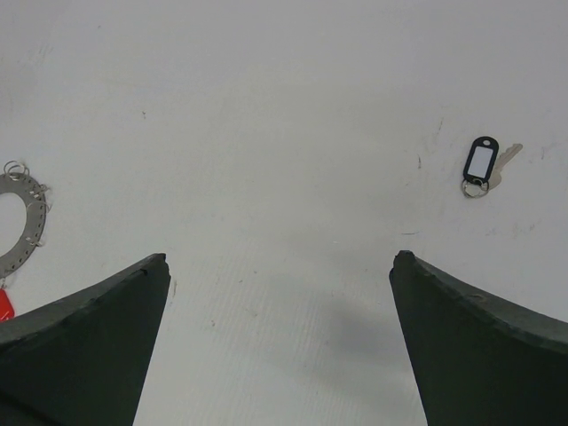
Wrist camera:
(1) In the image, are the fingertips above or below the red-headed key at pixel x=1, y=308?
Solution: above
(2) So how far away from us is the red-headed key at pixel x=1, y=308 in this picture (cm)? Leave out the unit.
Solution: 43.6
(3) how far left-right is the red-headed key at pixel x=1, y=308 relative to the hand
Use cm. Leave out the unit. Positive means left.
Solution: +32.3
